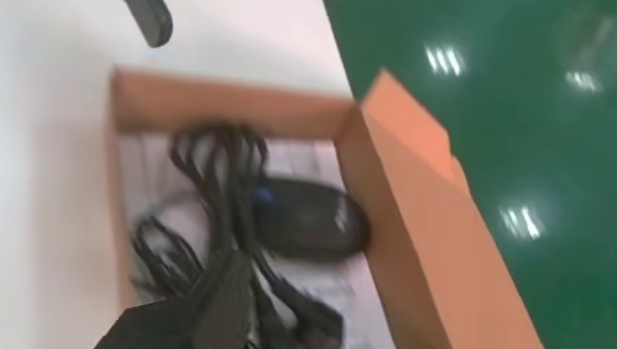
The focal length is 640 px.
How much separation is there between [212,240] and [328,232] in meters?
0.074

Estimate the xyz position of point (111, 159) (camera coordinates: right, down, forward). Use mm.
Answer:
(-115, -8, 408)

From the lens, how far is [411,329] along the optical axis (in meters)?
0.397

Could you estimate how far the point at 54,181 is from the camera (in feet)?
1.374

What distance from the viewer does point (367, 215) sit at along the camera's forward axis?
1.491ft

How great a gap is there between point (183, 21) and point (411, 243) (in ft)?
0.878

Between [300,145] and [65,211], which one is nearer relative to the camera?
[65,211]

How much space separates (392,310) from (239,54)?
246 millimetres

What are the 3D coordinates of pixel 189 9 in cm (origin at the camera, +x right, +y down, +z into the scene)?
(-9.3, -13.3, 55.5)

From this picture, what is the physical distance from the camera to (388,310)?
0.418 m

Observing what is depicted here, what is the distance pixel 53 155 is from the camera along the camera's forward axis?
43.1cm

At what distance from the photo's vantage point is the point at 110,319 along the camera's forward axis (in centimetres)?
37.0

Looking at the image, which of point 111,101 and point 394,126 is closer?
point 111,101

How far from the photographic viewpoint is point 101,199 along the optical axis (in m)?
0.418

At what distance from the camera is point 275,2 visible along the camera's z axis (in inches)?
23.31

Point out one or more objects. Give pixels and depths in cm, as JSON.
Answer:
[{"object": "black mouse", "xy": [306, 219], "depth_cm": 42.9}]

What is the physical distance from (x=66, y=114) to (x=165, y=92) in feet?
0.261
